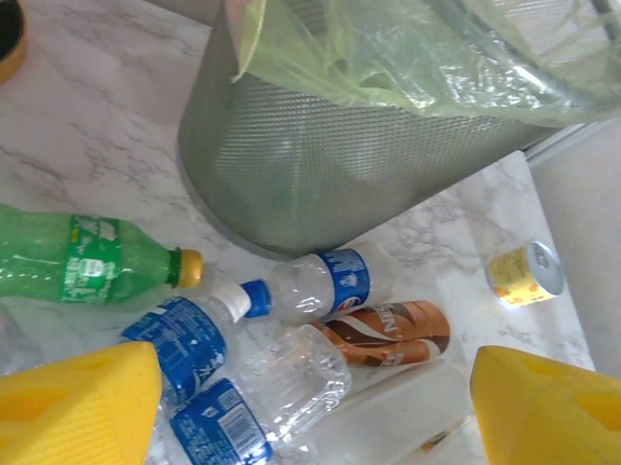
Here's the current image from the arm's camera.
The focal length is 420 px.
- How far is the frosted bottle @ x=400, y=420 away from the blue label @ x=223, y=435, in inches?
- 6.3 inches
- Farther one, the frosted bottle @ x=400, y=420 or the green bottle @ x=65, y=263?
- the frosted bottle
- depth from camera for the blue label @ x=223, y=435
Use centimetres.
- 26.1 centimetres
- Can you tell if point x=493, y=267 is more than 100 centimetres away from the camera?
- no
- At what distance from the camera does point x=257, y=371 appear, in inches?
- 11.8 inches
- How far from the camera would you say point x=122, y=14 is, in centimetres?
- 43.6 centimetres
